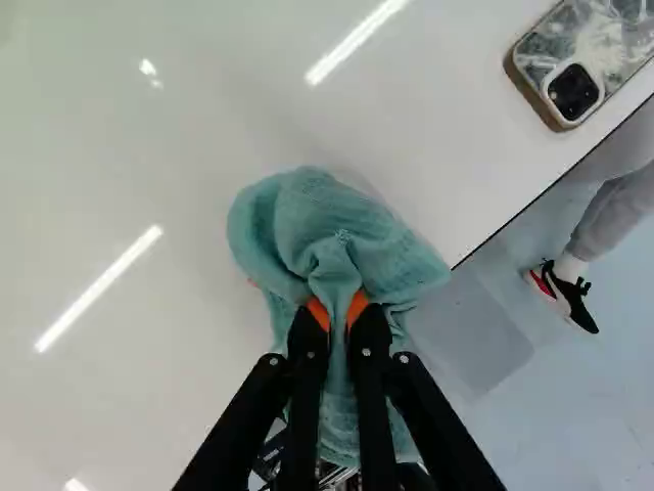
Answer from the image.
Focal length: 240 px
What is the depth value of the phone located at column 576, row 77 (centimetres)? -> 17.6 centimetres
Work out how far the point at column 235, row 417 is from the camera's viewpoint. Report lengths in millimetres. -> 97 millimetres
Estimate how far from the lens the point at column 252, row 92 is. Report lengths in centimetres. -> 19.1 centimetres
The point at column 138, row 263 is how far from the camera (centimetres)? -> 21.2 centimetres
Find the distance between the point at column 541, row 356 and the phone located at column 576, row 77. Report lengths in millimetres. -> 1243 millimetres
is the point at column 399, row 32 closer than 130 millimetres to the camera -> nope
